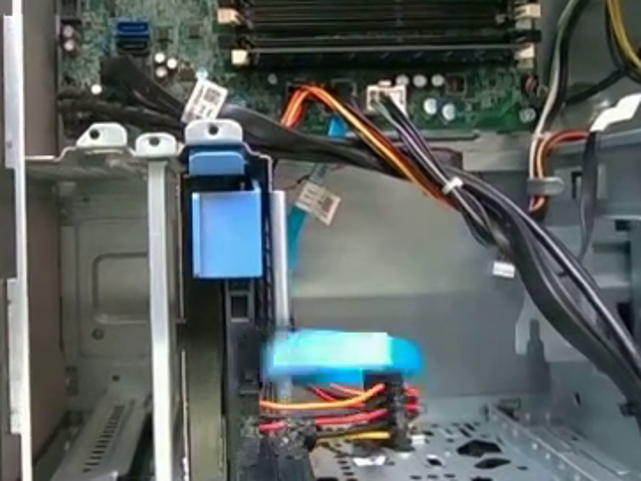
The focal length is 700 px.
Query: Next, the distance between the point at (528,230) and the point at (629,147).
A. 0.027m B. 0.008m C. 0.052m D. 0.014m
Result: C. 0.052m
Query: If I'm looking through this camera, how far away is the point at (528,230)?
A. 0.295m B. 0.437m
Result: A. 0.295m
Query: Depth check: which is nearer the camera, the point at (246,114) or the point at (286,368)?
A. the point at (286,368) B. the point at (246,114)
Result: A. the point at (286,368)
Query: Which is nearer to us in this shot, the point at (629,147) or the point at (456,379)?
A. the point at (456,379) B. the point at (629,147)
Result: B. the point at (629,147)
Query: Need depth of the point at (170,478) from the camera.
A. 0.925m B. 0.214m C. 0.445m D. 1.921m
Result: B. 0.214m
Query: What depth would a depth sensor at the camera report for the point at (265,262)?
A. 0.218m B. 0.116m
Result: A. 0.218m
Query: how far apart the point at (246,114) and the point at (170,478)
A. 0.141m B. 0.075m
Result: A. 0.141m
